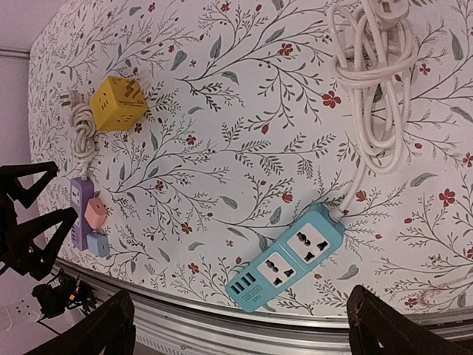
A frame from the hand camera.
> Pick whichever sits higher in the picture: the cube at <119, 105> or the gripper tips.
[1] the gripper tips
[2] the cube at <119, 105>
2
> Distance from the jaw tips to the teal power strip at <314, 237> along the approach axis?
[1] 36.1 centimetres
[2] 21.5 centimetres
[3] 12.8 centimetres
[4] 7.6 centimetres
3
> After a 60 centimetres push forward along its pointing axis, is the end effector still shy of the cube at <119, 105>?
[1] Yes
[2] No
2
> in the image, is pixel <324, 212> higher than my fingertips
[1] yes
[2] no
1
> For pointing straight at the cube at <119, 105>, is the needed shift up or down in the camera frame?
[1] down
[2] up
2
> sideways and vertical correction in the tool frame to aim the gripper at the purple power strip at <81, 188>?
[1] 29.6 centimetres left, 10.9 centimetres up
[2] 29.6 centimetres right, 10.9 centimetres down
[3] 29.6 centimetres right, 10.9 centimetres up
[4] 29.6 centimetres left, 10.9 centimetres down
4
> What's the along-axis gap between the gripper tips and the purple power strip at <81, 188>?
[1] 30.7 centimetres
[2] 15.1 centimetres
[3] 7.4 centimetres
1
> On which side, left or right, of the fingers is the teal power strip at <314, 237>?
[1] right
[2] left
1
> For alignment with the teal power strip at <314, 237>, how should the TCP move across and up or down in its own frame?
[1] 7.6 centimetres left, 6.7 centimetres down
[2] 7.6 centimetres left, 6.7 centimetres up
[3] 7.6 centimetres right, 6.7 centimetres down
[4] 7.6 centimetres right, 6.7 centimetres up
3
